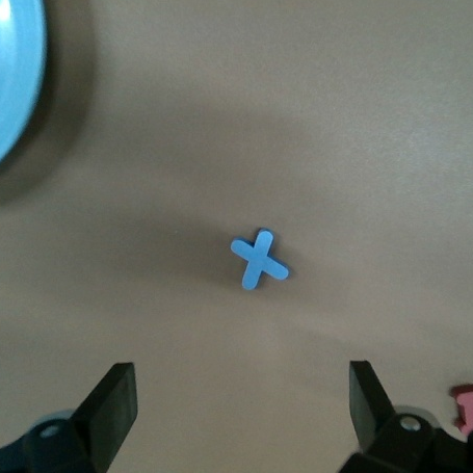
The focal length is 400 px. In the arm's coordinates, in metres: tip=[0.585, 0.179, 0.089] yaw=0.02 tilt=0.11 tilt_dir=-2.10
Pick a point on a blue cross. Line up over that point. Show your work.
Blue cross: pixel (261, 262)
Going straight down, the gripper lands at: (259, 289)
Gap right in the picture ≈ 0.002 m
Gap up in the picture ≈ 0.021 m
Picture right, in the arm's axes = (cos(yaw), sin(yaw)) = (cos(0.02), sin(0.02)) = (1.000, 0.020)
Picture up, in the arm's axes = (-sin(yaw), cos(yaw)) = (-0.020, 1.000)
Move = gap right * picture right + gap up * picture up = 0.002 * (1.000, 0.020) + 0.021 * (-0.020, 1.000) = (0.002, 0.021) m
Target = tip + move = (0.585, 0.179) + (0.002, 0.021) = (0.587, 0.200) m
Distance to move = sqrt(0.002^2 + 0.021^2) = 0.021 m
Lined up before the move (within 0.02 m)? 0.021 >= 0.02, so no
